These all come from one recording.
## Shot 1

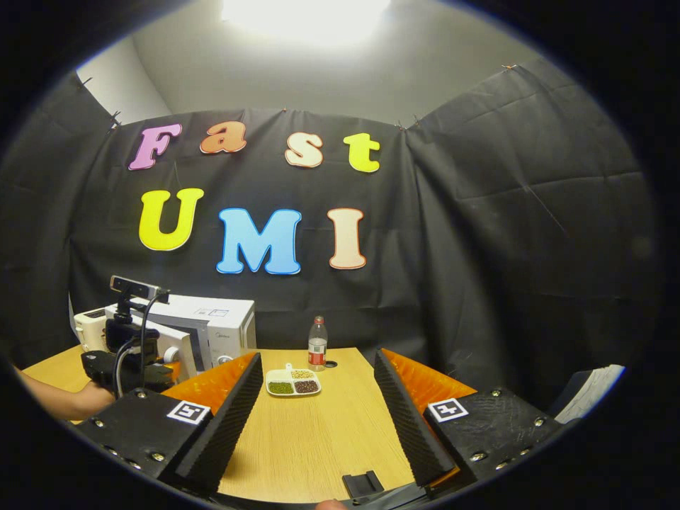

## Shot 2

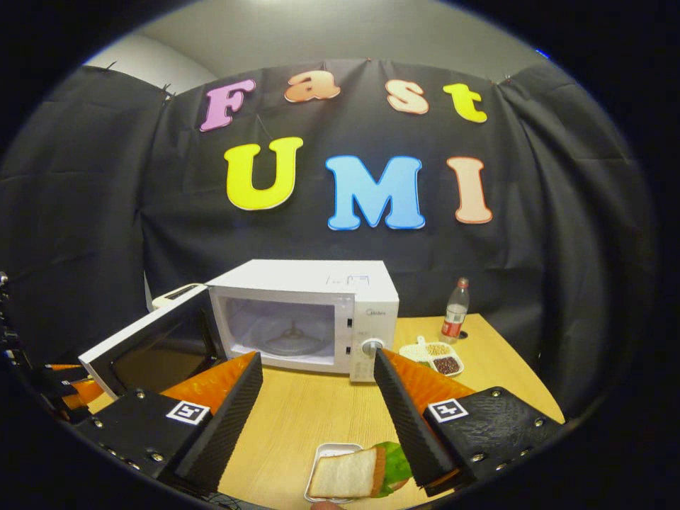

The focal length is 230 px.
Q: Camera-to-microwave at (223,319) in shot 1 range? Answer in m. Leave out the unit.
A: 0.476
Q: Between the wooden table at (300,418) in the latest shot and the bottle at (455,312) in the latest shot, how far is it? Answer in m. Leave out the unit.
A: 0.478
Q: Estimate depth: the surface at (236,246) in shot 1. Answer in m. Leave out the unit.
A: 0.821
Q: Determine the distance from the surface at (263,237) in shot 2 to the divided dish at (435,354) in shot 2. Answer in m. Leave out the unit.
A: 0.694
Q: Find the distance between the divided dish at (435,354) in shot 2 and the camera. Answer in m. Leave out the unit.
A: 0.505
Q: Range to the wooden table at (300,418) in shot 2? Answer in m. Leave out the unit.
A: 0.309
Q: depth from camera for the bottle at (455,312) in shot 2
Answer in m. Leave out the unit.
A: 0.545
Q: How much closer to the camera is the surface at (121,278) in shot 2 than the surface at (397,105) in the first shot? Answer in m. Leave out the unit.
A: 0.639
